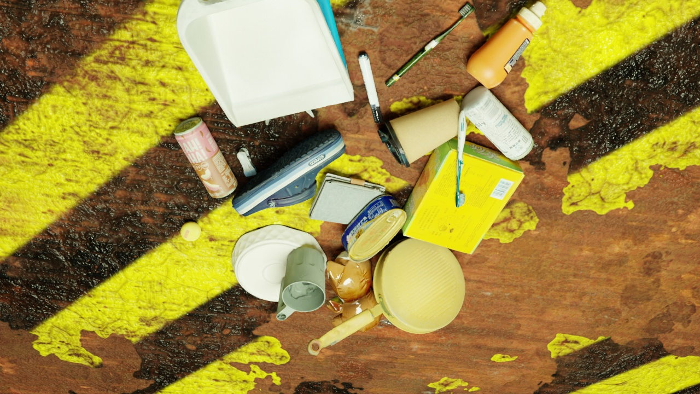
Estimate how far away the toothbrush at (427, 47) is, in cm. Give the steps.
Edge pixels: (387, 86), (471, 4)
Real size across the view ~ 19.5 cm
Size in pixels = sqrt((471 - 387)**2 + (86 - 4)**2) = 117 px
Focal length ~ 500 px
Depth = focal length * real size / size in pixels = 500 * 19.5 / 117 = 83.3 cm
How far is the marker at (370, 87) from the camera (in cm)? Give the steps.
Edge pixels: (362, 51), (378, 123)
Real size across the view ~ 12.8 cm
Size in pixels = sqrt((378 - 362)**2 + (123 - 51)**2) = 74 px
Depth = focal length * real size / size in pixels = 500 * 12.8 / 74 = 86.5 cm
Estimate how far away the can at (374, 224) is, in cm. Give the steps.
Edge pixels: (399, 204), (347, 256)
Real size across the view ~ 14.5 cm
Size in pixels = sqrt((399 - 347)**2 + (256 - 204)**2) = 74 px
Depth = focal length * real size / size in pixels = 500 * 14.5 / 74 = 98.0 cm
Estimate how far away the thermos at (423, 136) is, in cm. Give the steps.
Edge pixels: (389, 149), (458, 104)
Real size across the view ~ 14.6 cm
Size in pixels = sqrt((458 - 389)**2 + (149 - 104)**2) = 82 px
Depth = focal length * real size / size in pixels = 500 * 14.6 / 82 = 89.0 cm
